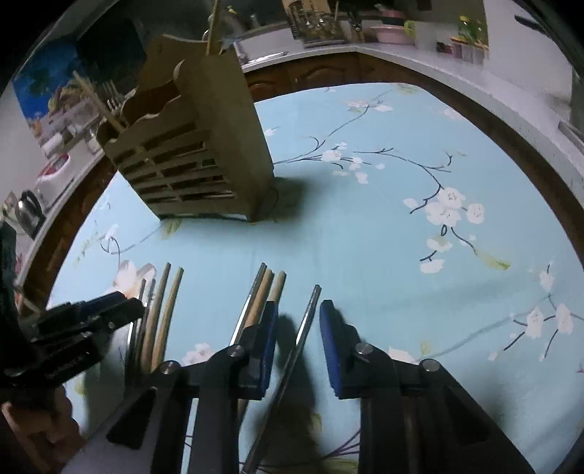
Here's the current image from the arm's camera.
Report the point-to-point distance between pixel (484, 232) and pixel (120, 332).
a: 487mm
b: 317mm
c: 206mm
b
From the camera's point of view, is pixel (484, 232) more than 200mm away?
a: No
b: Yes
a
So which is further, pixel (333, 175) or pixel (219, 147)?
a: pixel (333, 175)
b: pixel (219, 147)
a
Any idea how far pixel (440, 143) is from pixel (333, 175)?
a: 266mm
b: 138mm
b
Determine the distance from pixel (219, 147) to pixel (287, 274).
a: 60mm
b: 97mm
b
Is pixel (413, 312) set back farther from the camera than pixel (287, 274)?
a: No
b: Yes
a
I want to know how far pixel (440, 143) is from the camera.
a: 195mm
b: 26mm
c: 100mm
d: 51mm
a
